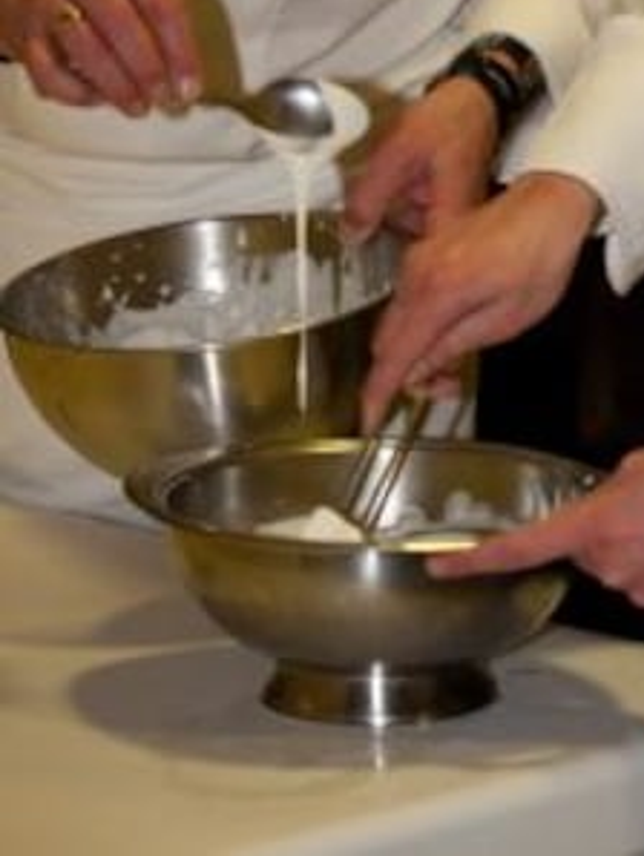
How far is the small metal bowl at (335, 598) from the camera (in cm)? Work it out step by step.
Edges: (131, 484), (588, 484)
Real span: about 23.4 cm
Span in pixels = 588 - 131 = 457 px
Focal length: about 6160 px
Depth = focal length * real span / span in pixels = 6160 * 23.4 / 457 = 315.4 cm
